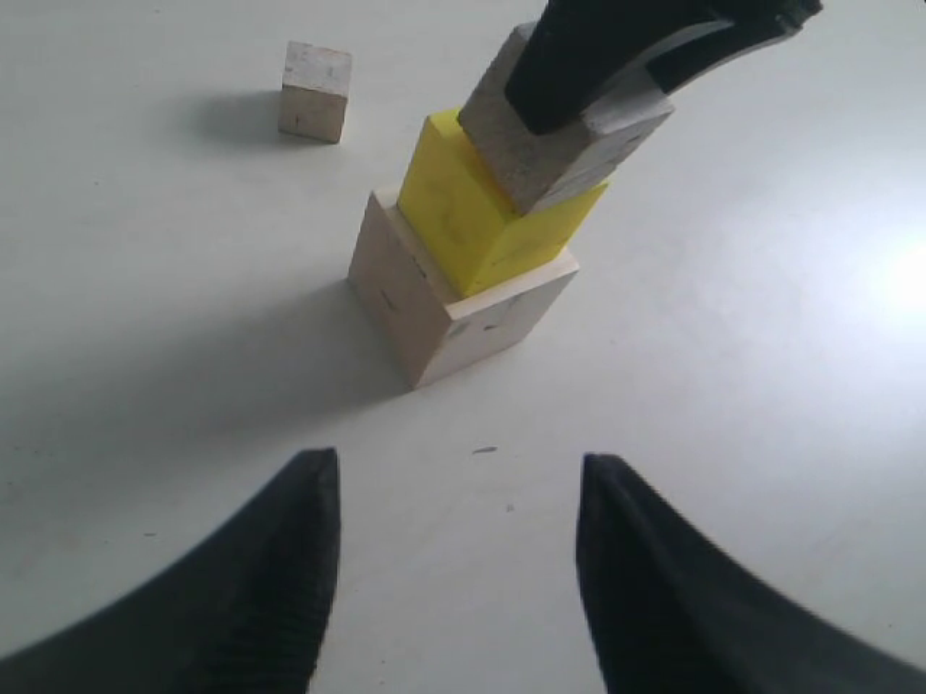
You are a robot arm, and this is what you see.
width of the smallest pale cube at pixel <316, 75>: 1.5 inches.
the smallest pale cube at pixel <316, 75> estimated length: 2.1 inches.
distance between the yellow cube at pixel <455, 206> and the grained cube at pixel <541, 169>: 2.1 inches.
